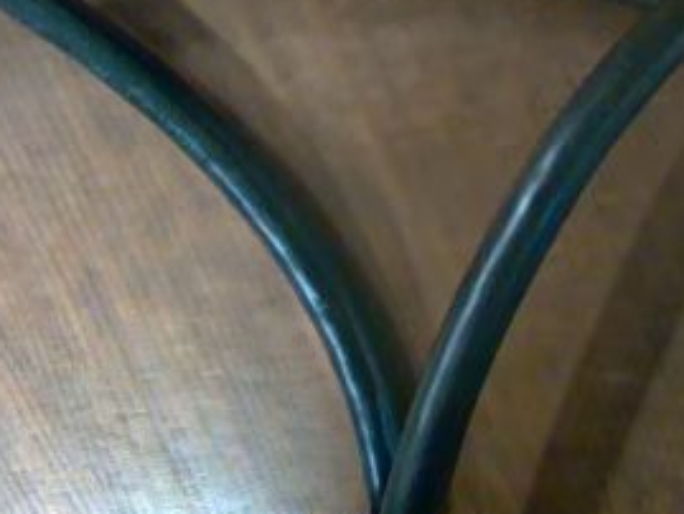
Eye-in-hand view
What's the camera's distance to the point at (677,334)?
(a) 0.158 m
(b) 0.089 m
b
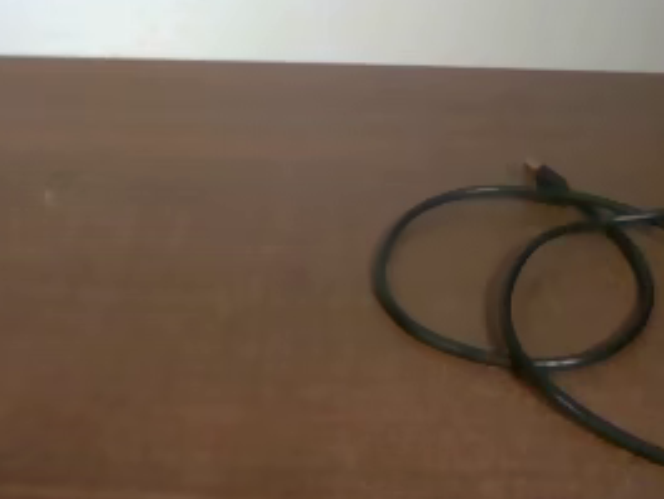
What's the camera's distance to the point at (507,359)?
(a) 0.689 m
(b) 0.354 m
b
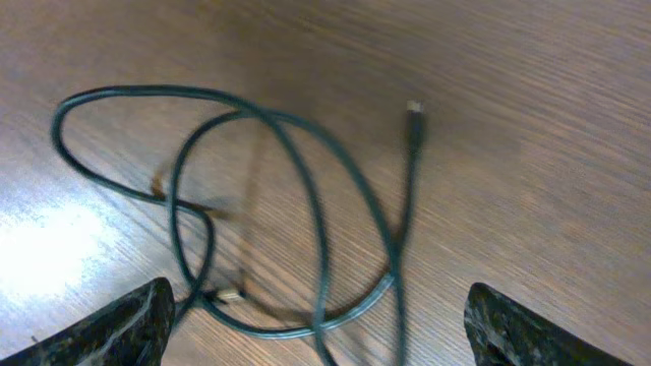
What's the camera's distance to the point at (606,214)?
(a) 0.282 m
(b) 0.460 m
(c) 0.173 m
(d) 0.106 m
c
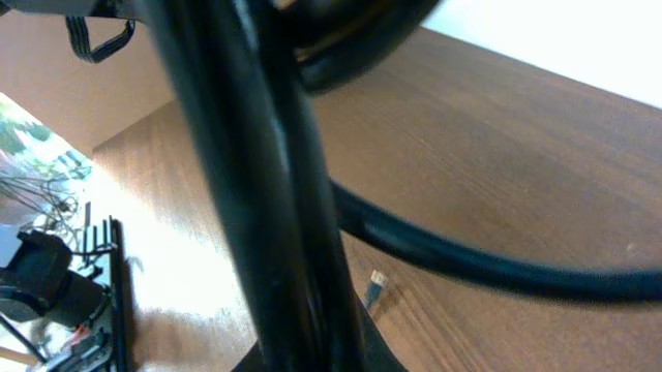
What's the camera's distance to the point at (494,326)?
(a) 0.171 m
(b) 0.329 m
b
